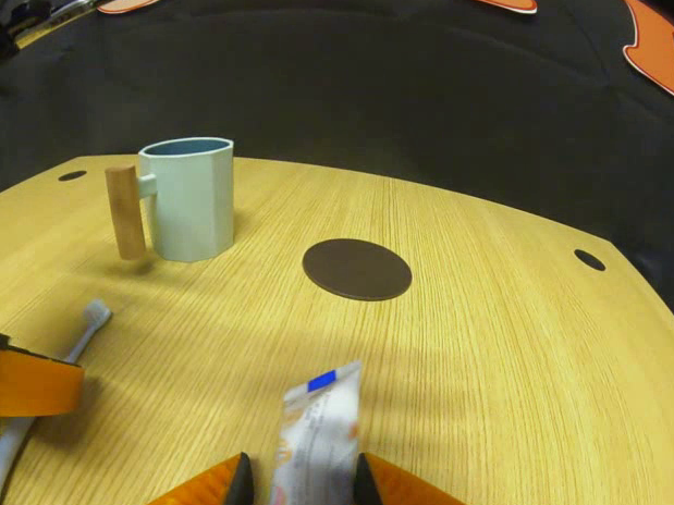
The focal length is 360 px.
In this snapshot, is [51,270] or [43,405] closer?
[43,405]

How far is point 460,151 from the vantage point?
49.0 centimetres

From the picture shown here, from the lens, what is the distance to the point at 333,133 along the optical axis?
0.515 m

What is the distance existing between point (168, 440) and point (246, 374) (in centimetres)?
5.9

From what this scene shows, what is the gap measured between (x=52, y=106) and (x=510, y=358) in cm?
79.5

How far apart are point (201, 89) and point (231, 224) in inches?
15.10

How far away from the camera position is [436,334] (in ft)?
0.735

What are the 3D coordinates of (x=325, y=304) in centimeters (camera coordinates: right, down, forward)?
(-0.8, 4.0, 23.7)

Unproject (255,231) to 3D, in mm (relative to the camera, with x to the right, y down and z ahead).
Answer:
(-75, -24, 321)

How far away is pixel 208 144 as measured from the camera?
263 mm

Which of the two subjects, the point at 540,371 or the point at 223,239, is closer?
the point at 540,371

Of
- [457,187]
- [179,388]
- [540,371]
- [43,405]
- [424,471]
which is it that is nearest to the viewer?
[43,405]

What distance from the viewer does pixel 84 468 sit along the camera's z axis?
0.323 feet

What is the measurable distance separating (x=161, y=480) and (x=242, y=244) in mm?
224

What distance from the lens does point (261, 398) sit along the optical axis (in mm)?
159

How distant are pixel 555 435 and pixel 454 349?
0.315 feet

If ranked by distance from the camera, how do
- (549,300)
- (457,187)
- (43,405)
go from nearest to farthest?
(43,405) < (549,300) < (457,187)

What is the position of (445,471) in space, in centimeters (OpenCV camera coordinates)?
(5.7, 11.5, 13.1)

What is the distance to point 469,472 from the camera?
13.1 cm

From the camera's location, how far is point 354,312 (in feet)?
0.766

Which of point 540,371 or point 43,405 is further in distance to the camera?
point 540,371

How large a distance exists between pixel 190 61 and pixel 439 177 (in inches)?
17.94

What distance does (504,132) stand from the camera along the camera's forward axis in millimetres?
452
